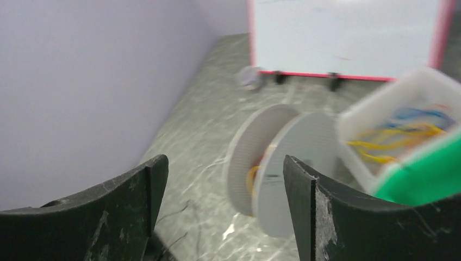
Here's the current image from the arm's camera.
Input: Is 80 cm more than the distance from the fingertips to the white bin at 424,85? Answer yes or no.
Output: yes
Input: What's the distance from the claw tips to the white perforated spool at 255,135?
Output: 20.8 cm.
